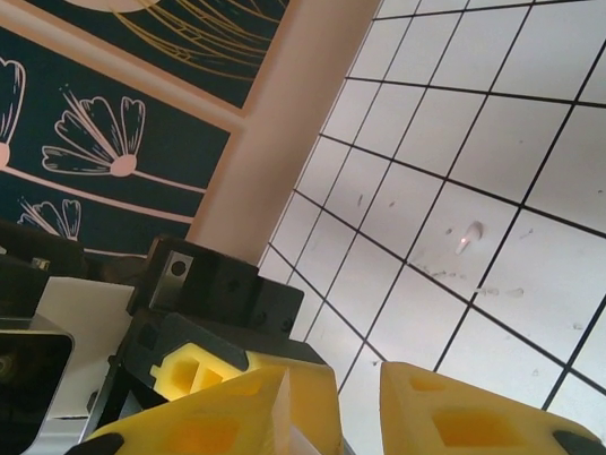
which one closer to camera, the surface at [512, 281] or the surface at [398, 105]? The surface at [512, 281].
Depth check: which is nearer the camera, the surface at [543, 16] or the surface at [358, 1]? The surface at [543, 16].
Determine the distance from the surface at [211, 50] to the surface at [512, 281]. About 56 centimeters.
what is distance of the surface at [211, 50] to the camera About 70 centimeters.
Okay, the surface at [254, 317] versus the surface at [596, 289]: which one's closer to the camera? The surface at [254, 317].
